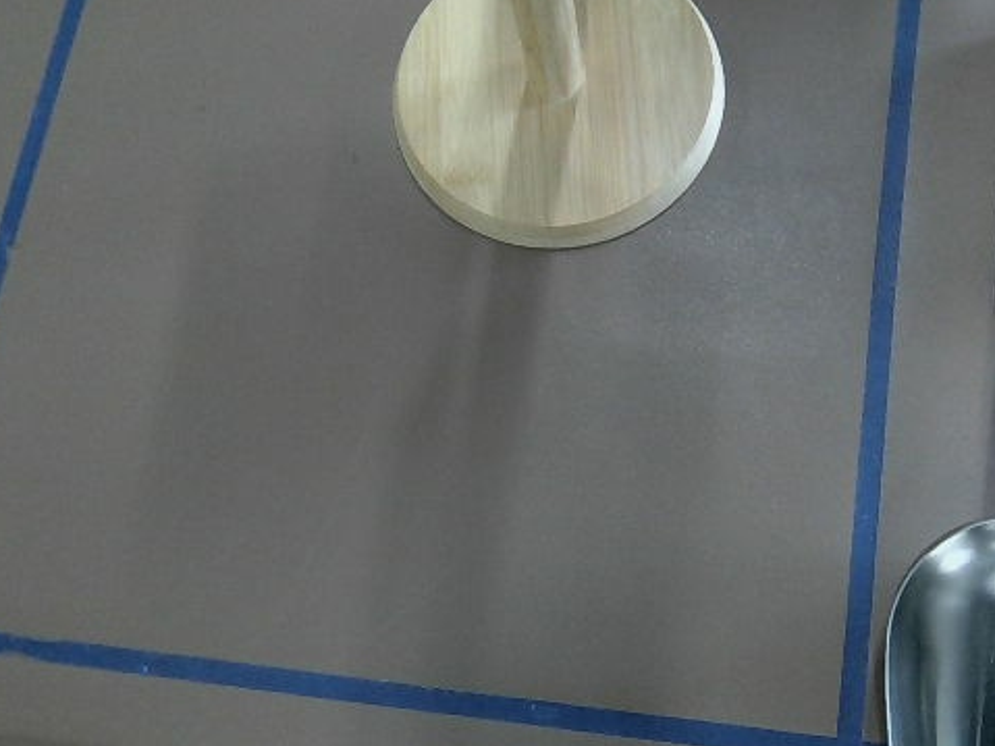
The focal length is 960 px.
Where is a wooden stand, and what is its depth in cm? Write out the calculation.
Position in the image: (557, 104)
Endpoints: (395, 114), (721, 114)
Apparent size = 721 - 395 = 326 px
Physical size: about 14.8 cm
Depth = focal length * physical size / apparent size = 960 * 14.8 / 326 = 43.6 cm
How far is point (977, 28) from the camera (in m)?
0.446
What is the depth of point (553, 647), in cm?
39.3
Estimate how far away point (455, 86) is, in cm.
43.7
